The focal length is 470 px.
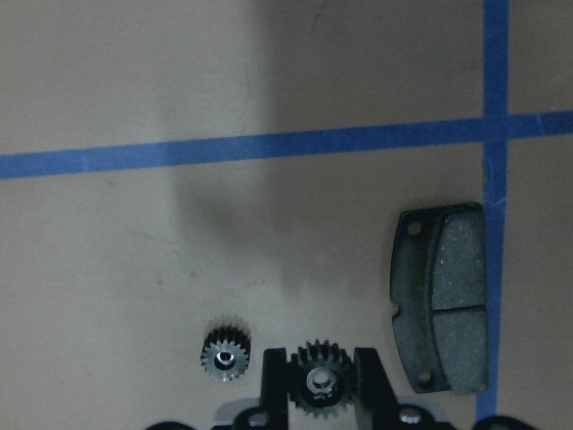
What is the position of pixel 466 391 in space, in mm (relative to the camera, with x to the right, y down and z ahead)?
(83, 81, 220)

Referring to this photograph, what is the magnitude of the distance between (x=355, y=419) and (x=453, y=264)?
0.359 ft

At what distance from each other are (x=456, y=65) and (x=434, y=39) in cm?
1.4

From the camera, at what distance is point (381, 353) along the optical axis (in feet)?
0.739

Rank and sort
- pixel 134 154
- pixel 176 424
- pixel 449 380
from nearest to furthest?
pixel 176 424
pixel 134 154
pixel 449 380

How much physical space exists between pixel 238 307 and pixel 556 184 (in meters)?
0.150

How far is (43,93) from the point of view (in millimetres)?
190

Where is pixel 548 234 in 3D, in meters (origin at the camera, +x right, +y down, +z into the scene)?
(0.117, 0.009, 0.212)

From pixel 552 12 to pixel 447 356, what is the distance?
0.151 meters

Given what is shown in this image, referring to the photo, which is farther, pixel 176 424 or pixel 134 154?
pixel 134 154

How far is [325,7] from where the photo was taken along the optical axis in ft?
0.607

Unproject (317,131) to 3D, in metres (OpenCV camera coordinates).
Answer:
(0.013, -0.035, 0.197)

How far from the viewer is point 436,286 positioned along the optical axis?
0.207 m

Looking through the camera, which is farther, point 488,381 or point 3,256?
point 488,381

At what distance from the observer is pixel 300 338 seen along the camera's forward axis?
0.222m

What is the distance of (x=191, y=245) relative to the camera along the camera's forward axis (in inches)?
8.21

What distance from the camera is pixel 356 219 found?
208mm

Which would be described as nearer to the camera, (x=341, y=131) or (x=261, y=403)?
(x=261, y=403)

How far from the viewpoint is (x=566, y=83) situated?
195mm

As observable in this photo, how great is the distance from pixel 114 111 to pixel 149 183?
0.033 metres

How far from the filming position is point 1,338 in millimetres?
217

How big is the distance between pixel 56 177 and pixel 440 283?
170 millimetres

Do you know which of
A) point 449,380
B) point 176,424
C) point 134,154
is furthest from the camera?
point 449,380
